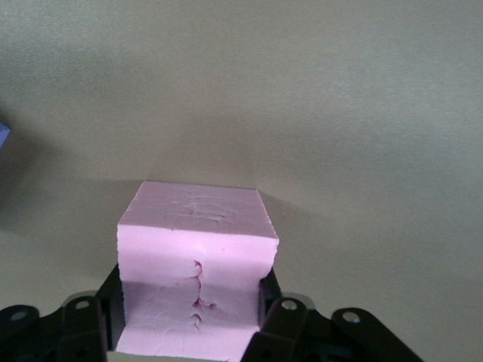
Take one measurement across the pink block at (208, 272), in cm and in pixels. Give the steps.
Actual size: about 5.9 cm
Edge pixels: (119, 266), (263, 276)
Size in the image = sqrt((263 - 119)^2 + (276 - 266)^2) = 144 px
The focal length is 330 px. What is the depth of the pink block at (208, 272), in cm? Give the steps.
Distance = focal length * actual size / size in the image = 330 * 5.9 / 144 = 13.5 cm
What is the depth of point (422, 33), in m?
0.165
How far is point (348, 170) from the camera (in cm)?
18.1
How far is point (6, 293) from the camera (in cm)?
19.6
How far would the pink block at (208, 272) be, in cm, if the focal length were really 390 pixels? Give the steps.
Distance = focal length * actual size / size in the image = 390 * 5.9 / 144 = 16.0 cm
